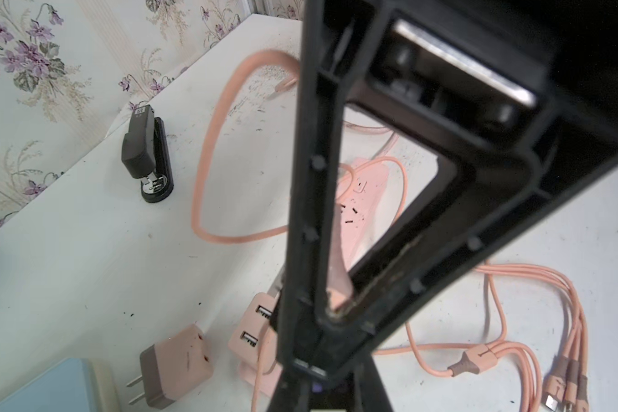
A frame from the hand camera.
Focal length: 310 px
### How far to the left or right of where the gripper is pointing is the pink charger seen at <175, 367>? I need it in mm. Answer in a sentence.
Centering the tool tip on the pink charger seen at <175, 367> calls for a sideways translation of 122 mm to the left.

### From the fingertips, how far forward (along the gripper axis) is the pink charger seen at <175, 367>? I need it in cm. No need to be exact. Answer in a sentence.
Moving straight along its axis, the tool tip reaches the level of the pink charger seen at <175, 367> after 9 cm.

